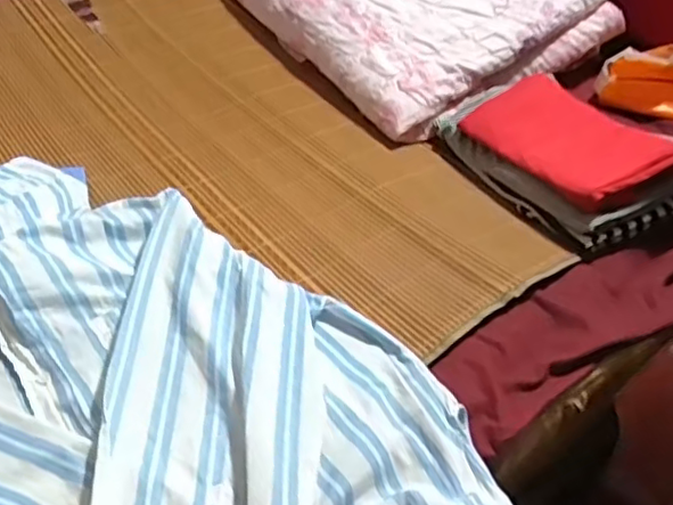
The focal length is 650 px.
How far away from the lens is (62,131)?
837 mm

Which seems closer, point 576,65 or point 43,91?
point 43,91

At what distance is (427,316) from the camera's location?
63.5 centimetres

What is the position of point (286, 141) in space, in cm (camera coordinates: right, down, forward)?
(-6.7, -14.6, 84.9)

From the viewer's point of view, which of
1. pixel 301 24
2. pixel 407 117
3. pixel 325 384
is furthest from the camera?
pixel 301 24

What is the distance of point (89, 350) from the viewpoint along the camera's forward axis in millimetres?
560

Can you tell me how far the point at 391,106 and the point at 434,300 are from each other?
32.8 cm

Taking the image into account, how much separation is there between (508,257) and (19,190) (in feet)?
1.687

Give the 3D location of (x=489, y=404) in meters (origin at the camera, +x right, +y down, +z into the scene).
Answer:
(0.131, 0.131, 0.576)

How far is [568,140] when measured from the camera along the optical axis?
2.541 ft

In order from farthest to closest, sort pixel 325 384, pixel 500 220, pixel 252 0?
pixel 252 0 → pixel 500 220 → pixel 325 384

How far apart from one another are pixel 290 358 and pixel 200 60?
2.048ft

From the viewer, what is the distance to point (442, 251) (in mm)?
696

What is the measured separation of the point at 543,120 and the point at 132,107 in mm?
546

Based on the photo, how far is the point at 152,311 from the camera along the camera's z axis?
58.9 cm

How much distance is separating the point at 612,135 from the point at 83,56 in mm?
759

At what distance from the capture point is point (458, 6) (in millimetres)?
960

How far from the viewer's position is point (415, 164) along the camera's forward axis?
83.4cm

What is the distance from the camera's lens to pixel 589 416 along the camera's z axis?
64.1 centimetres

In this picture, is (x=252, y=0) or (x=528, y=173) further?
(x=252, y=0)

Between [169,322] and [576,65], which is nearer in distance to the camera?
[169,322]

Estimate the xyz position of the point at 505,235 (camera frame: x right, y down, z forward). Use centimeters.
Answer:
(18.5, -1.9, 73.7)

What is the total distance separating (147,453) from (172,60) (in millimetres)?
694
